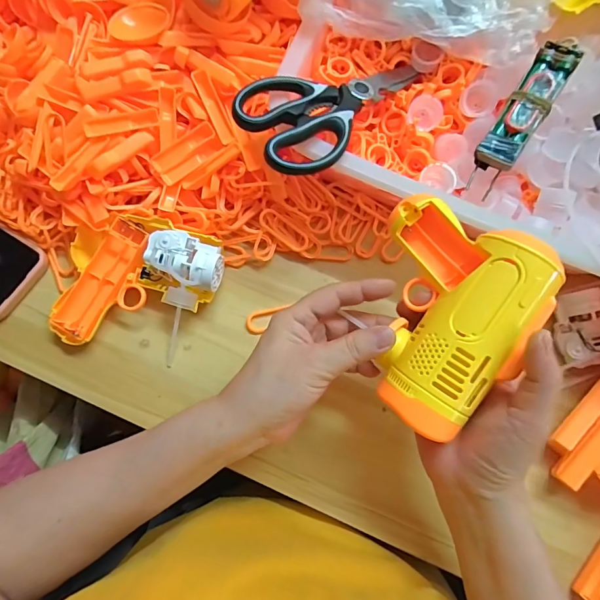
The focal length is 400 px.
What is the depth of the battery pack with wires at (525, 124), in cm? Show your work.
Edges: (563, 42), (467, 189)
True size across the line of sight ≈ 14.5 cm
Apparent size = √((563 - 467)² + (189 - 42)²) = 176 px
Depth = focal length · true size / apparent size = 400 · 14.5 / 176 = 33.0 cm
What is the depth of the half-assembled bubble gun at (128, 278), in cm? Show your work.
Edges: (70, 245), (218, 289)
True size across the line of sight ≈ 13.9 cm
Apparent size = √((218 - 70)² + (289 - 245)²) = 154 px
Depth = focal length · true size / apparent size = 400 · 13.9 / 154 = 36.1 cm
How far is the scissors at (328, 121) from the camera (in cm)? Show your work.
Edges: (235, 95), (415, 79)
True size across the line of sight ≈ 14.9 cm
Apparent size = √((415 - 235)² + (95 - 79)²) = 181 px
Depth = focal length · true size / apparent size = 400 · 14.9 / 181 = 32.9 cm
